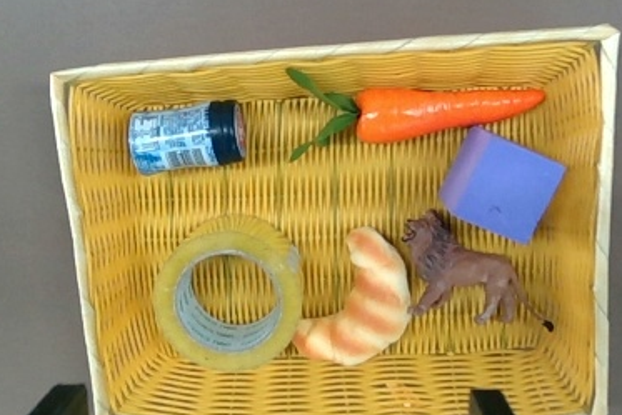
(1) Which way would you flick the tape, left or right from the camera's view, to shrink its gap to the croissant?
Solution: Right
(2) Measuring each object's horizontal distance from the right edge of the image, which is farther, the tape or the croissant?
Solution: The tape
